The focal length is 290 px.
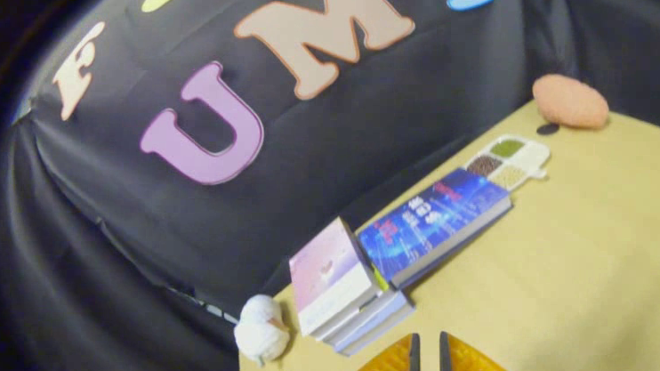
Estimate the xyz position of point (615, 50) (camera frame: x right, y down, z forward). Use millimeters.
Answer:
(707, -514, 437)

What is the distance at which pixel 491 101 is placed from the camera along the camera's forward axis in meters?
0.739

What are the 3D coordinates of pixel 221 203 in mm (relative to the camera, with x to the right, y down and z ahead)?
(-311, 43, 790)

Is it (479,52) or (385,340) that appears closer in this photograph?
(385,340)

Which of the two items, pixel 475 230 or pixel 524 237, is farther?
pixel 475 230

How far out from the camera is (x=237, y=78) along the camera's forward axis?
668 millimetres

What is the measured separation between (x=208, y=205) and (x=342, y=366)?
1.923ft

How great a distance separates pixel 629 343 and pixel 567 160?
0.437m

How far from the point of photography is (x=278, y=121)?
73.9cm

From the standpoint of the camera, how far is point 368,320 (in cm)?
41.9

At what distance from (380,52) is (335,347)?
0.755 m

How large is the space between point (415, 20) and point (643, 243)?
76.1cm

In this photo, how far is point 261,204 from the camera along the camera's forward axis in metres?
0.812

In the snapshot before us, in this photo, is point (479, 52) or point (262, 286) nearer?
point (479, 52)

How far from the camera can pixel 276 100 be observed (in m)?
0.714

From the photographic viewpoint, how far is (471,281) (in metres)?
0.384

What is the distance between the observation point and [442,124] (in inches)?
30.57

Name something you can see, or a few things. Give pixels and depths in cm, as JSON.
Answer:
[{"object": "pale yellow-tan table", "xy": [636, 273], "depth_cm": 19.2}, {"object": "small white soft toy", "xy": [261, 331], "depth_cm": 52.6}, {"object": "blue book", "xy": [436, 224], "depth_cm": 46.7}, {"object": "pink cover", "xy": [329, 278], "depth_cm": 48.3}]
